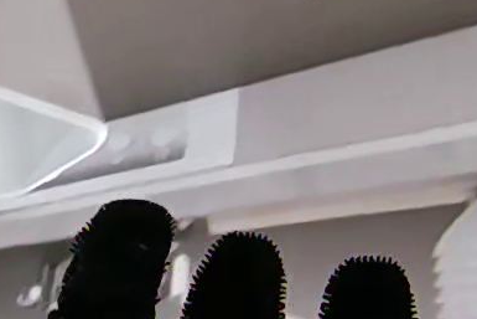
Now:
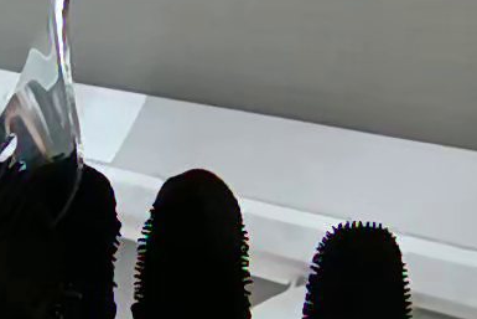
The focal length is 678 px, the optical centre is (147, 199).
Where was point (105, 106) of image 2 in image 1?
[202, 114]
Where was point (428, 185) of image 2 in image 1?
out of view
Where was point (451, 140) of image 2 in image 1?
out of view
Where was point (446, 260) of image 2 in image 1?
out of view
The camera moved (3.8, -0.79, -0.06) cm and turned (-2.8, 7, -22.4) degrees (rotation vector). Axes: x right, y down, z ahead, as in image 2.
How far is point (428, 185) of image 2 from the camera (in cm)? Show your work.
Same point in image 1: out of view, so can't triangulate
Depth by eye ~ 37.1 cm
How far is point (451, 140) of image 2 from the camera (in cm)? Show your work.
Same point in image 1: out of view, so can't triangulate
Depth by eye ~ 36.8 cm
